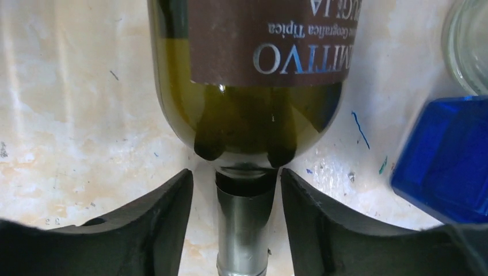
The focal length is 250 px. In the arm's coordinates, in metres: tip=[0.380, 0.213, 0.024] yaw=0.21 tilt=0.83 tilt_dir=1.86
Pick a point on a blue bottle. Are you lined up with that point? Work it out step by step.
Blue bottle: pixel (439, 178)
Where the gripper would land, going straight down: (237, 173)
Error right in the image ≈ 0.098 m
Error up in the image ≈ 0.005 m, after correcting for the viewing angle (in raw pixels, the point is below the landing spot)
Image right, in the arm's axes = (cos(yaw), sin(yaw)) = (cos(0.21), sin(0.21)) = (0.978, 0.208)
Image up, in the arm's axes = (-sin(yaw), cos(yaw)) = (-0.208, 0.978)
Move = error right × image right + error up × image up = 0.098 × (0.978, 0.208) + 0.005 × (-0.208, 0.978) = (0.095, 0.025) m
Target = tip + move = (0.380, 0.213) + (0.095, 0.025) = (0.475, 0.238) m
Distance to move = √(0.095² + 0.025²) = 0.098 m
Lined up (within 0.02 m)? 0.098 ≥ 0.02, so no
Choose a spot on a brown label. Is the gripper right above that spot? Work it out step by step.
Brown label: pixel (266, 42)
Where the gripper would land, going straight down: (237, 173)
Error right in the image ≈ 0.015 m
Error up in the image ≈ 0.051 m
Image right, in the arm's axes = (cos(yaw), sin(yaw)) = (cos(0.21), sin(0.21)) = (0.978, 0.208)
Image up, in the arm's axes = (-sin(yaw), cos(yaw)) = (-0.208, 0.978)
Move = error right × image right + error up × image up = 0.015 × (0.978, 0.208) + 0.051 × (-0.208, 0.978) = (0.004, 0.053) m
Target = tip + move = (0.380, 0.213) + (0.004, 0.053) = (0.384, 0.266) m
Distance to move = √(0.004² + 0.053²) = 0.053 m
Lined up (within 0.02 m)? 0.053 ≥ 0.02, so no
